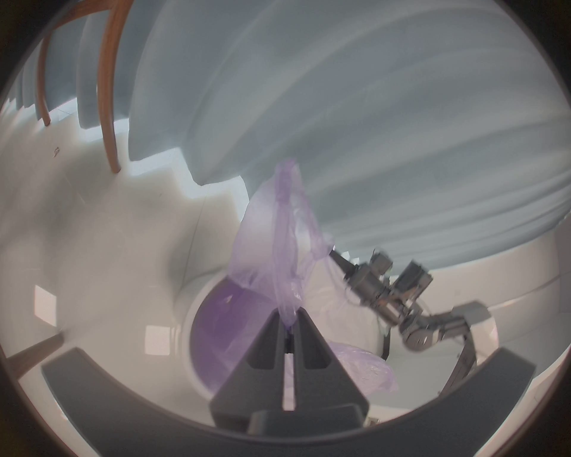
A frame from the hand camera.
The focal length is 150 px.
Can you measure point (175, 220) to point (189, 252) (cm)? 9.3
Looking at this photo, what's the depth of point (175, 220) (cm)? 35.3
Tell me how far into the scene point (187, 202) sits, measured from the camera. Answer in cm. 38.5
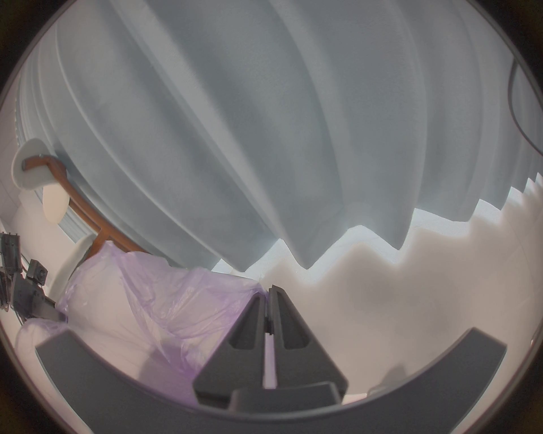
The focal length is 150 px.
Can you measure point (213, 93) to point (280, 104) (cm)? 8.6
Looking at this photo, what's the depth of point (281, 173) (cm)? 20.7
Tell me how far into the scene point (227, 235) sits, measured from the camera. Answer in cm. 35.6
